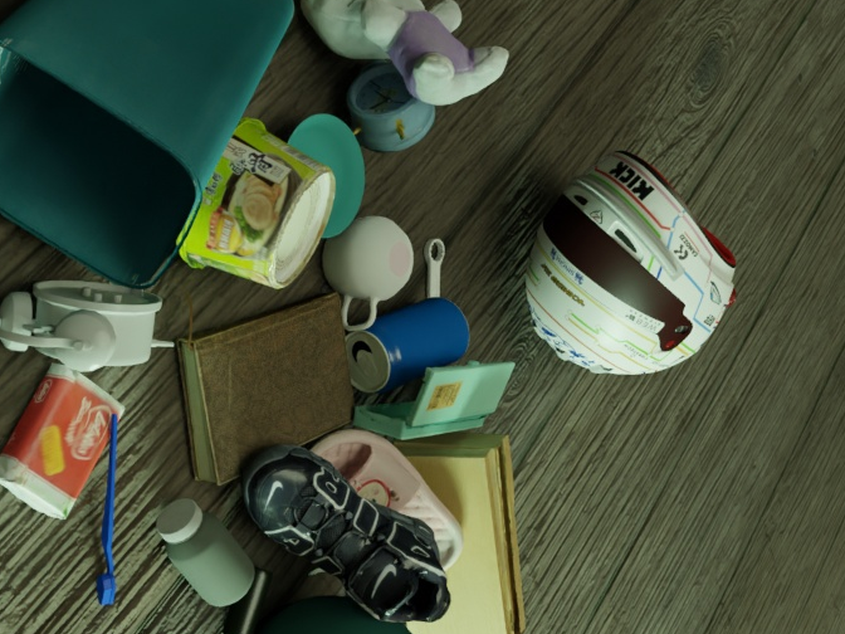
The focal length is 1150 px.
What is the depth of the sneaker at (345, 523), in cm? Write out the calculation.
Edge pixels: (247, 458), (448, 607)
True size across the line of sight ≈ 24.2 cm
Size in the image = √((448 - 247)² + (607 - 458)²) = 250 px
Depth = focal length × true size / size in the image = 1150 × 24.2 / 250 = 111.3 cm
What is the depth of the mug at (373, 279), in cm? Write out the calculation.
Edge pixels: (364, 216), (364, 329)
True size across the line of sight ≈ 11.9 cm
Size in the image = 329 - 216 = 113 px
Depth = focal length × true size / size in the image = 1150 × 11.9 / 113 = 121.1 cm
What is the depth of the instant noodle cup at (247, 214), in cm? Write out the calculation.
Edge pixels: (263, 123), (191, 266)
True size across the line of sight ≈ 14.5 cm
Size in the image = √((263 - 191)² + (266 - 123)²) = 160 px
Depth = focal length × true size / size in the image = 1150 × 14.5 / 160 = 104.2 cm
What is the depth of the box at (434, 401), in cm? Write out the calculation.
Edge pixels: (353, 413), (505, 388)
True size across the line of sight ≈ 16.9 cm
Size in the image = √((505 - 353)² + (413 - 388)²) = 154 px
Depth = focal length × true size / size in the image = 1150 × 16.9 / 154 = 126.2 cm
